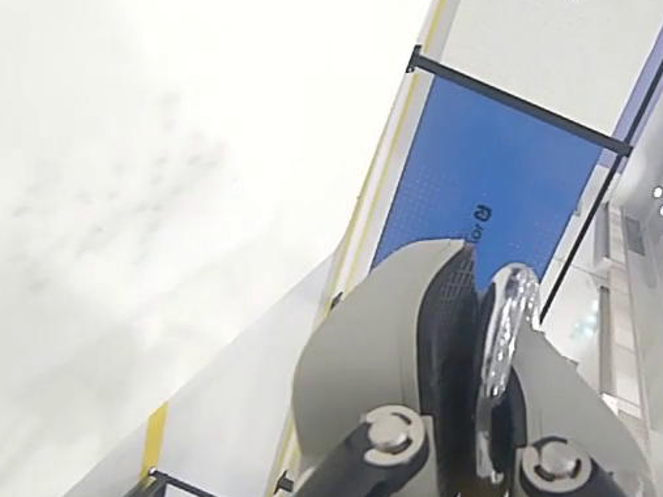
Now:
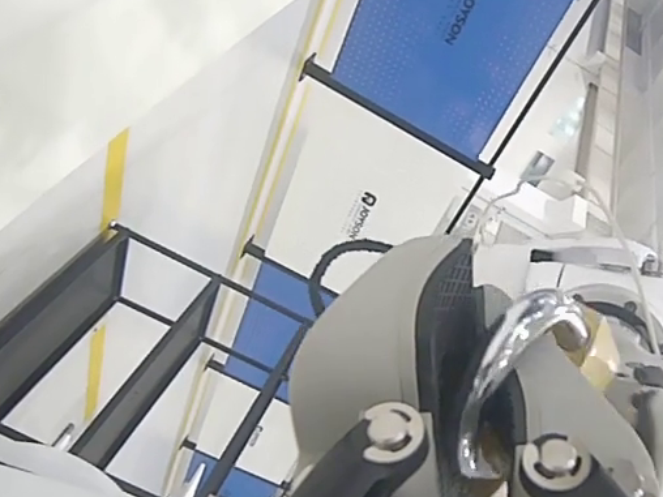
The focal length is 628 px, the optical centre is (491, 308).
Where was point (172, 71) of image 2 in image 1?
[218, 336]
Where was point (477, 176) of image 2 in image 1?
hidden
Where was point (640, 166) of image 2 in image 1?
out of view
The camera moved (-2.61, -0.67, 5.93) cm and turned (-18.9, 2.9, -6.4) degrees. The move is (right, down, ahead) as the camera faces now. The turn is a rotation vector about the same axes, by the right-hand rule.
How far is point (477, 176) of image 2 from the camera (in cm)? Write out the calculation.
In image 1: hidden, so can't triangulate
Estimated depth ≈ 405.3 cm
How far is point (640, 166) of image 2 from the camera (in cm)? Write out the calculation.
In image 1: out of view, so can't triangulate
Estimated depth ≈ 1113.2 cm
